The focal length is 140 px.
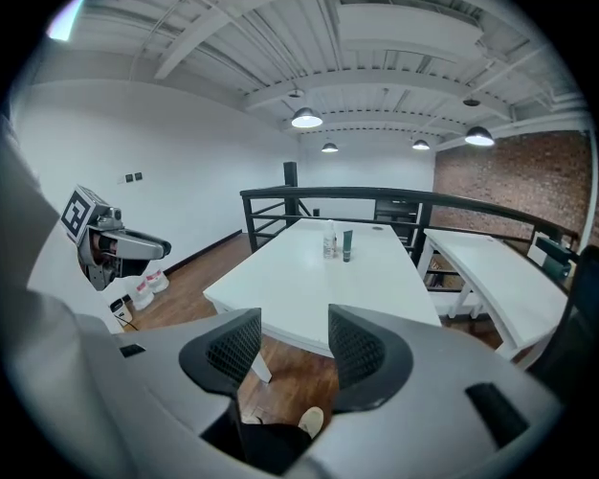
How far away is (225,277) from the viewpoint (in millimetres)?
443

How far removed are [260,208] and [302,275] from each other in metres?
3.150

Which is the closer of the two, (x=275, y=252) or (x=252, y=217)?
(x=275, y=252)

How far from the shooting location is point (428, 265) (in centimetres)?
77.4

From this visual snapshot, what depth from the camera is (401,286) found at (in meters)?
0.352

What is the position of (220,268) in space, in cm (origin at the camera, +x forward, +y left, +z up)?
(191.6, 114.1, -42.7)

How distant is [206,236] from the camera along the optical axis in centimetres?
228.5

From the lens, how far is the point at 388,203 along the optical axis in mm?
5302

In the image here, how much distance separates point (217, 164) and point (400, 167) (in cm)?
584.8

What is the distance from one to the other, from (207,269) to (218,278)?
34.4 centimetres

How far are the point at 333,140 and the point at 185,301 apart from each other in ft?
20.771

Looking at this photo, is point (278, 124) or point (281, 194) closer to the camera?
point (281, 194)

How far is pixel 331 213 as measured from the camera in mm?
5756

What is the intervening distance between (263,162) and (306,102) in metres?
1.885

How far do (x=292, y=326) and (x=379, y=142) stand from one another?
6302 millimetres

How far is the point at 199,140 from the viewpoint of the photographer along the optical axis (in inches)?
69.72

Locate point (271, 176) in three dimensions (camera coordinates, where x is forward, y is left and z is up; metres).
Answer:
(3.793, 0.789, 1.753)

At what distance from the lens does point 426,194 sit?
72.4 cm

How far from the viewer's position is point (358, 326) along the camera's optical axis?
7.6cm

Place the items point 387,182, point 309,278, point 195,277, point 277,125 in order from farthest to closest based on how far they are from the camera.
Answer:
1. point 387,182
2. point 277,125
3. point 195,277
4. point 309,278

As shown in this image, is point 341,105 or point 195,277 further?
point 341,105

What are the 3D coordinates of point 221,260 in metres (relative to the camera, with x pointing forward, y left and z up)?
(2.128, 1.244, -0.333)

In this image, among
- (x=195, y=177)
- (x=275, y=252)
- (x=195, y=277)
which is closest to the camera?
(x=275, y=252)
